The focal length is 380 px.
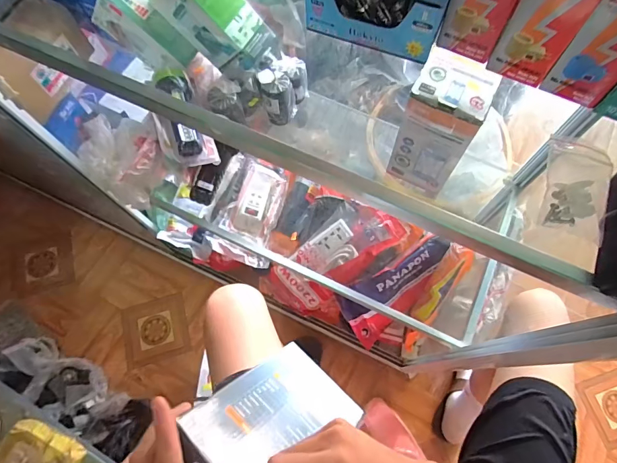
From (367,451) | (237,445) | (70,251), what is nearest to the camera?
(367,451)

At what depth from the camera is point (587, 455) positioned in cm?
90.7

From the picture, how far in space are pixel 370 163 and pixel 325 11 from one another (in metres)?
0.696

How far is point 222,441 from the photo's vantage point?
11.85 inches

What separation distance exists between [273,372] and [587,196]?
33.2 centimetres

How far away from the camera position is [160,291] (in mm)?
1111

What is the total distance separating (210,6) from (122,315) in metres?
0.816

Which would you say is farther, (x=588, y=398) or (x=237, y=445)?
(x=588, y=398)

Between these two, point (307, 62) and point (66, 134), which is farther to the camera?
point (307, 62)

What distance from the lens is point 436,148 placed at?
1.903 ft

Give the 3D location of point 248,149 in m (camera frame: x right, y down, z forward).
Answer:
(-0.051, -0.072, 0.334)

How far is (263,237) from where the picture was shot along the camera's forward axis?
0.912m

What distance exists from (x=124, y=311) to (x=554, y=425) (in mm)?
1013

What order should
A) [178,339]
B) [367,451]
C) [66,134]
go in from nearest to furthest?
[367,451] → [66,134] → [178,339]

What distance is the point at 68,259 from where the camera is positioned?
3.792ft

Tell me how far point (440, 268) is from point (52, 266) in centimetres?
107.2

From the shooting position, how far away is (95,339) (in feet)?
3.465

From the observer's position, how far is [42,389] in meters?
0.934

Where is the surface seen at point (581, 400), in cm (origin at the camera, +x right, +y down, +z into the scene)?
(71.5, 44.0, 93.3)

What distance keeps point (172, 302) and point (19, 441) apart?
16.44 inches

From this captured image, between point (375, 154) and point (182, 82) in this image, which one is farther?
point (375, 154)

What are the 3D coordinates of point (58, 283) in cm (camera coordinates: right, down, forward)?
(-70.4, 14.7, 113.0)

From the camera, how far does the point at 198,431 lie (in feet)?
0.974
